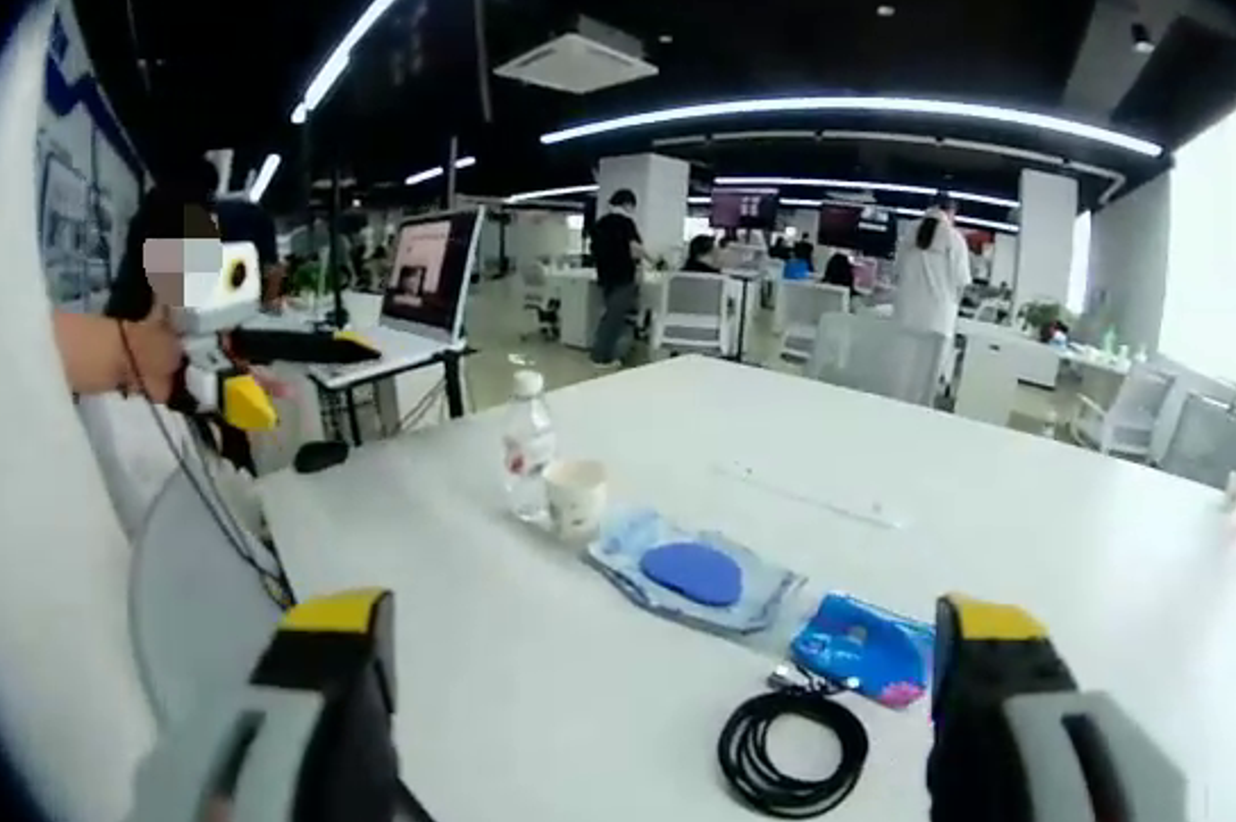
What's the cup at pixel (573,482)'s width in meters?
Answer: ~0.061 meters
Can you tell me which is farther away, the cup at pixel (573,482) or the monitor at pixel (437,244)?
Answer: the monitor
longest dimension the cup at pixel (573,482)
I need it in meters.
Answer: ~0.091 meters
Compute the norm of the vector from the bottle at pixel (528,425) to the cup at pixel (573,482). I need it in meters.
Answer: ~0.080 meters
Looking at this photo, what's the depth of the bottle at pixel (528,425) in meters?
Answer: ~0.510 meters
